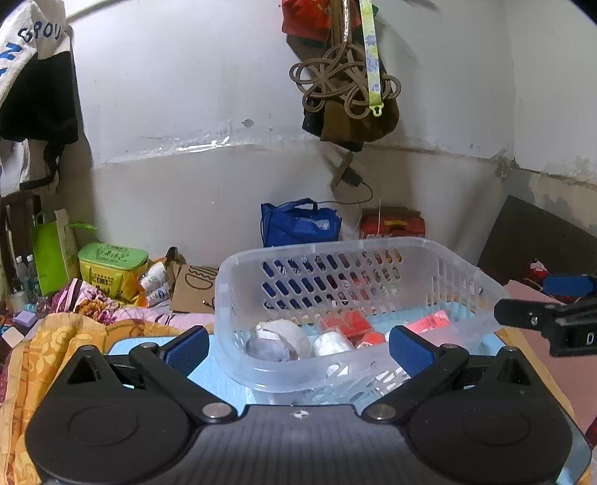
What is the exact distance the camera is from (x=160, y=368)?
7.7 centimetres

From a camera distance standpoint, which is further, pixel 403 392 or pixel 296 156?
pixel 296 156

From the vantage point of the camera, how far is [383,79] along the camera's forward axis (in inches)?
21.65

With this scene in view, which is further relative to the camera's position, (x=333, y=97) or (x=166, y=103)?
(x=166, y=103)

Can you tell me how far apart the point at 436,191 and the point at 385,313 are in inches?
32.94

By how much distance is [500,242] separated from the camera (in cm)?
100.7

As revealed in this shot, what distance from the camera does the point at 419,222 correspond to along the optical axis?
1.019 m

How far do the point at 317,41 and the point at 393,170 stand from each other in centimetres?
54.0

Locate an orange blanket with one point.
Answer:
(49, 336)

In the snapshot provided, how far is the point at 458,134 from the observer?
900 millimetres

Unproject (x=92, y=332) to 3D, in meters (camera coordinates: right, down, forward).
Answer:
(-0.592, 0.199, 0.624)

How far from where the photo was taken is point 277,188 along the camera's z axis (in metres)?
0.935

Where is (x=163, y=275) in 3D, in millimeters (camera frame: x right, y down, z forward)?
(-490, 44, 939)

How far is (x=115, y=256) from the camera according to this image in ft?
2.806

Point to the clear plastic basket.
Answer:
(336,299)

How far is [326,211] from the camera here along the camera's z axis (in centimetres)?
95.7

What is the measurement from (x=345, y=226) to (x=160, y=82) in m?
0.866

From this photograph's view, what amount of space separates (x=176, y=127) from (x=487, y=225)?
1377 millimetres
